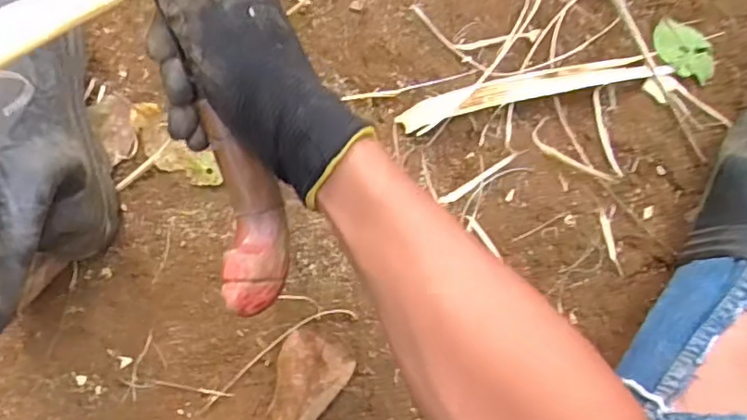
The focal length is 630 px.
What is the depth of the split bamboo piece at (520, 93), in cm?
56.0
